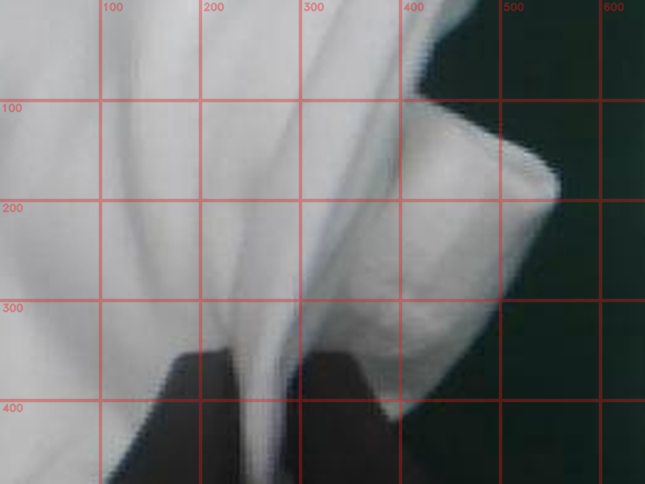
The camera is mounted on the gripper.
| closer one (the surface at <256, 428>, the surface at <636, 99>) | surface at <256, 428> |
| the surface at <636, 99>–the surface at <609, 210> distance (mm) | 17 |
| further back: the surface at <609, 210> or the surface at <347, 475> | surface at <609, 210> |
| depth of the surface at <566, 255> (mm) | 181 |
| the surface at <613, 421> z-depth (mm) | 176 |
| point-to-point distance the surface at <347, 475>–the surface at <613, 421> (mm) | 90 |
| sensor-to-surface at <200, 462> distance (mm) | 96 |
